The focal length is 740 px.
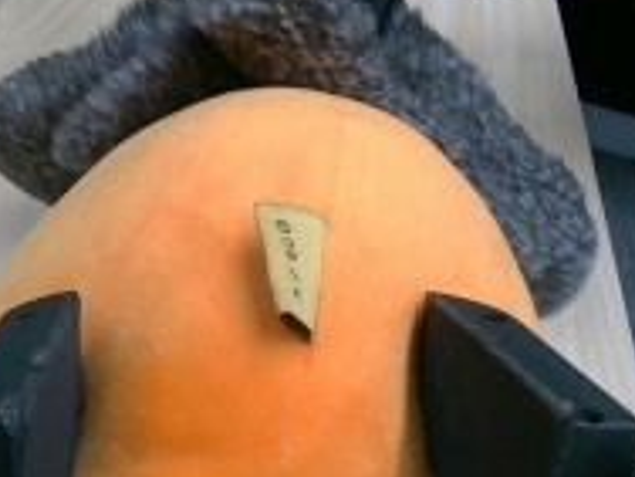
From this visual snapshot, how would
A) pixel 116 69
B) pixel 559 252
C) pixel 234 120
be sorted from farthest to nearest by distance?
pixel 559 252, pixel 116 69, pixel 234 120

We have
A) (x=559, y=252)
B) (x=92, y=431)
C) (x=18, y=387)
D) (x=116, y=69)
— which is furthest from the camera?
(x=559, y=252)

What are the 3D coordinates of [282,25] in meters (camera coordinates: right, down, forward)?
(-0.008, -0.042, 0.149)

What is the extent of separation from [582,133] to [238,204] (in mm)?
291

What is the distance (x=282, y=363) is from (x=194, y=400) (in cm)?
1.2

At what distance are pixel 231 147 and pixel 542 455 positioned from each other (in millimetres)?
64

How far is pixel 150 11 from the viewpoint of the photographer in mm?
156

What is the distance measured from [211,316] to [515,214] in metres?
0.129

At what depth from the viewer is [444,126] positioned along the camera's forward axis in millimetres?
197

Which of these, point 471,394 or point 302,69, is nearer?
point 471,394

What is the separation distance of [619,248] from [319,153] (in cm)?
138.1

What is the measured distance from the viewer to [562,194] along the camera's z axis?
212 mm

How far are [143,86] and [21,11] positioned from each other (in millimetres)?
227

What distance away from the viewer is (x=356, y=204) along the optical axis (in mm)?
106

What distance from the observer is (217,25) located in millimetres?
146

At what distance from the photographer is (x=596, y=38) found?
1.270 meters

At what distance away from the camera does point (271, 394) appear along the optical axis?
0.287 feet

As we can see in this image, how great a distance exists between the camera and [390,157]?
11.7 centimetres

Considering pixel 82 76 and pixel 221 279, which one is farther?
pixel 82 76

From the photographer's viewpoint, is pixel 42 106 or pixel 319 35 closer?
pixel 319 35

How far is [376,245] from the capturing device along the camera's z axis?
10.3cm

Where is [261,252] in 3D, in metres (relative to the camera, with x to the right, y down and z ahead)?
(-0.007, 0.002, 0.095)

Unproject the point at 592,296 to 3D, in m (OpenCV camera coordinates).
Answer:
(0.096, 0.021, 0.281)
